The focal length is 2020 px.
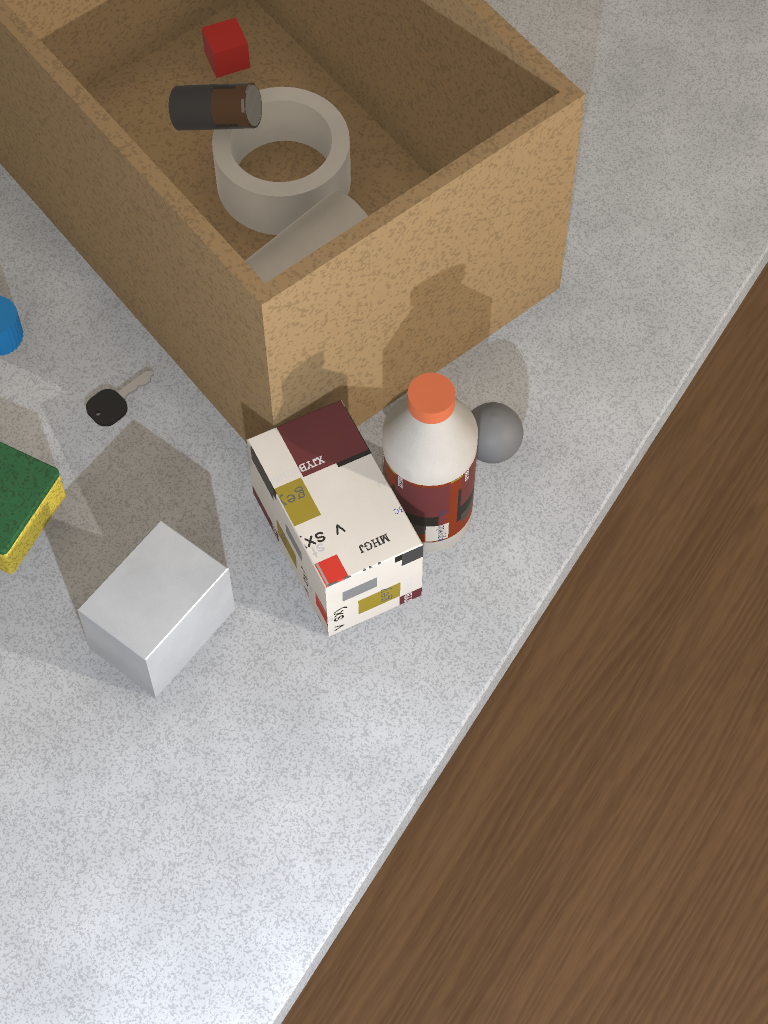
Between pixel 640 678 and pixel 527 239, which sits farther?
pixel 640 678

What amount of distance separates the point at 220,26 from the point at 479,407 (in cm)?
39.8

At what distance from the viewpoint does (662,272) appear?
1.50 metres

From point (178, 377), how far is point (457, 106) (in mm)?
278

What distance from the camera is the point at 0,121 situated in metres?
1.48

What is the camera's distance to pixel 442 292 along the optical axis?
54.07 inches

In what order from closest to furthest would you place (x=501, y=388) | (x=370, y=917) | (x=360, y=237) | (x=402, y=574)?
(x=360, y=237)
(x=402, y=574)
(x=501, y=388)
(x=370, y=917)

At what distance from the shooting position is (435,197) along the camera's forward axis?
1.27m

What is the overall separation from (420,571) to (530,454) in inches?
5.58

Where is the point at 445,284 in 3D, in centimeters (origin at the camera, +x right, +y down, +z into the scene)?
(4.2, -15.4, 136.7)

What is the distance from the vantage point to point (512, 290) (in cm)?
144.4

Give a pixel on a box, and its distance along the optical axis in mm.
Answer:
[157, 608], 1303 mm

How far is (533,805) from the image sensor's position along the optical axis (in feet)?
6.48

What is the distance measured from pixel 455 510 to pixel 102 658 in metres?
0.26

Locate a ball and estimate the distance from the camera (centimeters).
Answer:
(497, 432), 139.1 centimeters

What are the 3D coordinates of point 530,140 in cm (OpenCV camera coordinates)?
(9.4, -23.8, 129.7)

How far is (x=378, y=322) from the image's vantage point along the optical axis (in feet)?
4.41

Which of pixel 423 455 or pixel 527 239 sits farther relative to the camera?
pixel 527 239

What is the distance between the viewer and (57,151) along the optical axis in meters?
1.40
